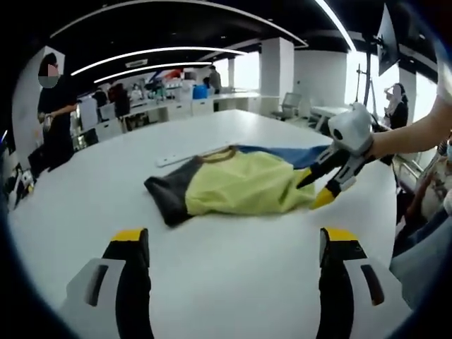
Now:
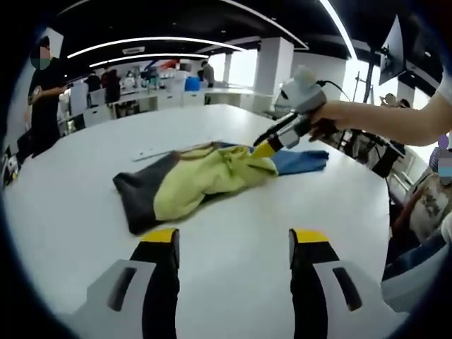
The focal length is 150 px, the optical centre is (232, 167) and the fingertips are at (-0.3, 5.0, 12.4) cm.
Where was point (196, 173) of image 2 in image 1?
[221, 173]
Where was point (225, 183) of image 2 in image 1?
[251, 182]
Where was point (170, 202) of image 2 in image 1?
[200, 200]
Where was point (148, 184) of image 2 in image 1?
[177, 185]
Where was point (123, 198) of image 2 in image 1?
[155, 198]
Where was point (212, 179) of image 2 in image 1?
[237, 179]
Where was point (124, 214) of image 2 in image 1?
[159, 212]
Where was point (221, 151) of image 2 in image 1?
[240, 153]
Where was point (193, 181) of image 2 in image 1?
[219, 181]
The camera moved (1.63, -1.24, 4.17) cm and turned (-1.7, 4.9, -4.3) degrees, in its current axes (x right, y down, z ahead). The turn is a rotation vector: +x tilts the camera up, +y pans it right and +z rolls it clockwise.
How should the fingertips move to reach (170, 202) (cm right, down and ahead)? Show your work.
Same point in image 1: (200, 200)
Lens distortion: too large to triangulate
Estimated depth ~ 22.3 cm
Right of the camera ~ -10.0 cm
Down from the camera ~ 5.6 cm
Offset = (right, down, depth) - fingertips = (-10.0, 5.6, 22.3) - (-0.3, 5.0, 12.4) = (-9.7, 0.6, 9.9) cm
Is that point where the fingertips would close? no
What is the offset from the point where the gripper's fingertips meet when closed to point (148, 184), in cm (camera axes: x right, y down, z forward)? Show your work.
Same point in image 1: (177, 185)
Lens distortion: too large to triangulate
Estimated depth ~ 26.2 cm
Right of the camera ~ -16.6 cm
Down from the camera ~ 3.4 cm
Offset = (right, down, depth) - fingertips = (-16.6, 3.4, 26.2) - (-0.3, 5.0, 12.4) = (-16.3, -1.6, 13.8) cm
Is that point where the fingertips would close? no
